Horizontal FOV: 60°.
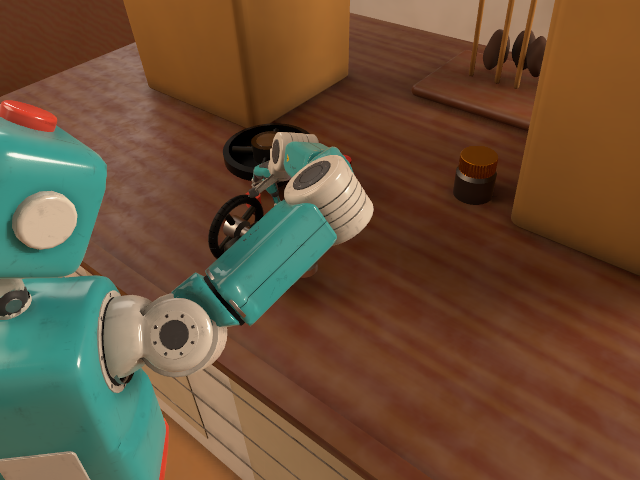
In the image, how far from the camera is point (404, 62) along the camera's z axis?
1551 millimetres

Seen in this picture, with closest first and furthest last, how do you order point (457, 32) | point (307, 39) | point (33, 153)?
1. point (33, 153)
2. point (307, 39)
3. point (457, 32)

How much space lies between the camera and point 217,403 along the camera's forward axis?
53.59 inches

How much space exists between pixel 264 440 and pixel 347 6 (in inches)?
41.57

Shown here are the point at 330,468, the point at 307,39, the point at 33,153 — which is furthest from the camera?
the point at 307,39

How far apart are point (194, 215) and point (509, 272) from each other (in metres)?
0.587

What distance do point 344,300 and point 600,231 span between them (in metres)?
0.431

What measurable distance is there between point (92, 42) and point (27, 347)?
2946mm

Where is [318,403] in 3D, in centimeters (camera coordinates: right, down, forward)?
(-0.2, 21.7, 73.8)

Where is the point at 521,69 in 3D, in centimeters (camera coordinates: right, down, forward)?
(47.4, -40.1, 130.7)

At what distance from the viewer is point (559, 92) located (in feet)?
2.681

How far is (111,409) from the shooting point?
1.835ft

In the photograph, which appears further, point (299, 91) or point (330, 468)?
point (299, 91)

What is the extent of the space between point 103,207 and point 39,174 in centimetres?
71.6

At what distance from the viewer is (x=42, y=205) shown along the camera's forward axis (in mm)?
424

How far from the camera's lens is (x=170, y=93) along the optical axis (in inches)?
56.56

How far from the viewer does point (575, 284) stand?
0.899 meters

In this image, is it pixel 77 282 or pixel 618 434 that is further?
pixel 618 434

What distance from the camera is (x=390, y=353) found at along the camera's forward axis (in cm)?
81.2

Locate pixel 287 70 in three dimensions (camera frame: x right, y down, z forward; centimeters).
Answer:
(-7.6, -39.4, 129.2)

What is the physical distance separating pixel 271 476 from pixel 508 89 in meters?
1.117

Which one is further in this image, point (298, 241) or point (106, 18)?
point (106, 18)

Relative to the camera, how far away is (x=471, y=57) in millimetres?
1371
